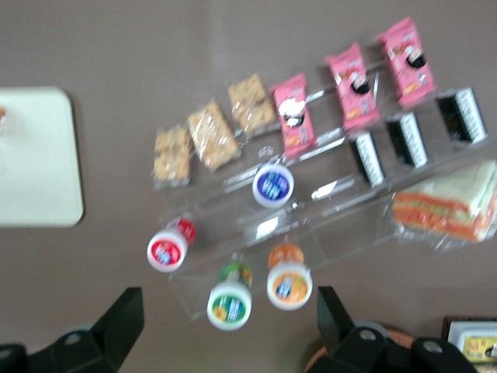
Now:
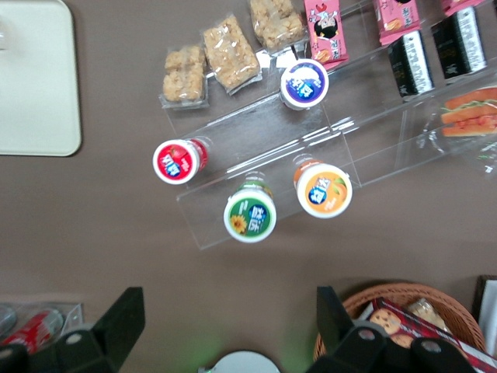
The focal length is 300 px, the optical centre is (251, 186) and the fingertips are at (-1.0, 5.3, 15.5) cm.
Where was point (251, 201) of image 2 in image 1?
[230, 296]
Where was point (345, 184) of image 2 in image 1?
[306, 281]
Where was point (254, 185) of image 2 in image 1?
[234, 271]
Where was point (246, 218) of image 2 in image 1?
[226, 309]
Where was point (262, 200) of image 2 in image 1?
[239, 293]
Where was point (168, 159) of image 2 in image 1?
[160, 250]
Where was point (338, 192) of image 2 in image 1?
[300, 287]
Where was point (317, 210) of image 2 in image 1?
[283, 302]
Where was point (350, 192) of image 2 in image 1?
[311, 286]
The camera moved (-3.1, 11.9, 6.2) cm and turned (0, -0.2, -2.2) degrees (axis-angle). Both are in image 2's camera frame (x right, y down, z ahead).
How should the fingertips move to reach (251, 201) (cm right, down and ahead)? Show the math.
Same point in image 1: (230, 296)
Lens distortion: small
Without the rotation = (230, 296) rotated by (0, 0.2, 2.2) degrees = (227, 295)
Disparity in y = 295 - 201 = 94 px
Pixels from centre = 295 - 186 = 109 px
Depth = (focal length * move down - pixels from centre * move ahead) / disparity = (300 * 11.9 - 109 * 6.2) / 94 = (3570 - 675.8) / 94 = 2894.2 / 94 = 30.8 cm
Right of the camera = (x - centre x) * depth / focal length = (251 - 251) * 30.8 / 300 = 0.0 cm
Down from the camera = (y - centre y) * depth / focal length = (201 - 186) * 30.8 / 300 = 1.5 cm
From the fingertips = (right, down, depth) - fingertips = (0.0, 1.5, 30.8) - (-1.0, 5.3, 15.5) = (1.0, -3.8, 15.3) cm
Is that point where the fingertips would close? no
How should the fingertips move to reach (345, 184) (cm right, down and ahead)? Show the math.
Same point in image 1: (306, 281)
Lens distortion: small
Without the rotation = (306, 281) rotated by (0, 0.2, 2.2) degrees = (303, 283)
Disparity in y = 283 - 184 = 99 px
Pixels from centre = 283 - 186 = 97 px
Depth = (focal length * move down - pixels from centre * move ahead) / disparity = (300 * 11.9 - 97 * 6.2) / 99 = (3570 - 601.4) / 99 = 2968.6 / 99 = 30.0 cm
Right of the camera = (x - centre x) * depth / focal length = (345 - 251) * 30.0 / 300 = 9.4 cm
Down from the camera = (y - centre y) * depth / focal length = (184 - 186) * 30.0 / 300 = -0.2 cm
From the fingertips = (right, down, depth) - fingertips = (9.4, -0.2, 30.0) - (-1.0, 5.3, 15.5) = (10.4, -5.5, 14.5) cm
Is that point where the fingertips would close? no
